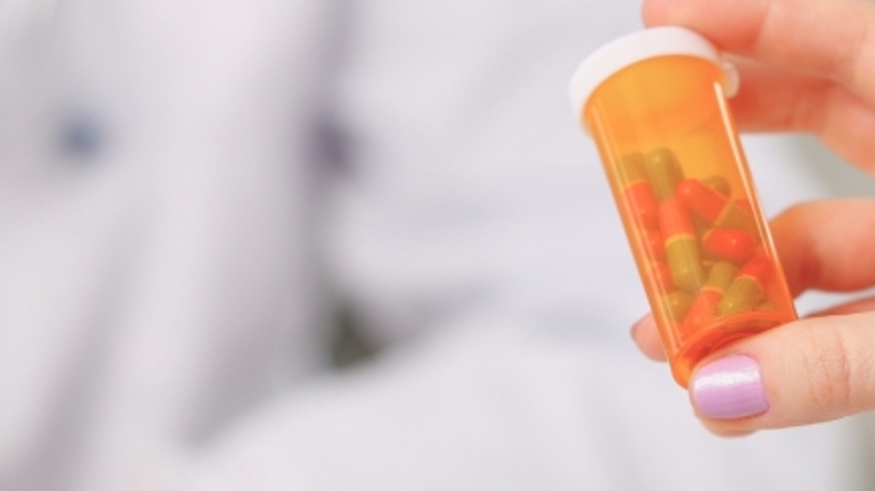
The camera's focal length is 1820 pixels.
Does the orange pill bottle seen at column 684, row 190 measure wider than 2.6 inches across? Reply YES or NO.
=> NO
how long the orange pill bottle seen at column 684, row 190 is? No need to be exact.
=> roughly 3 inches
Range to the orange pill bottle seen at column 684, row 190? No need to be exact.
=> roughly 15 inches
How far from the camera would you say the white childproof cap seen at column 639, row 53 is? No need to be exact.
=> roughly 15 inches
